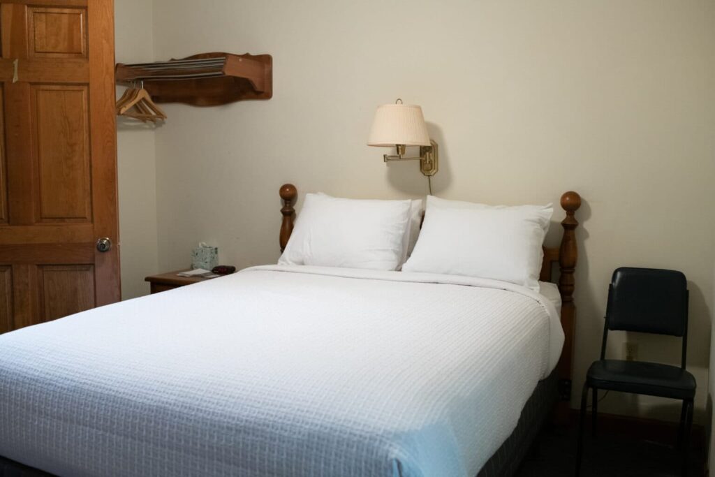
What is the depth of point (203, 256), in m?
3.90
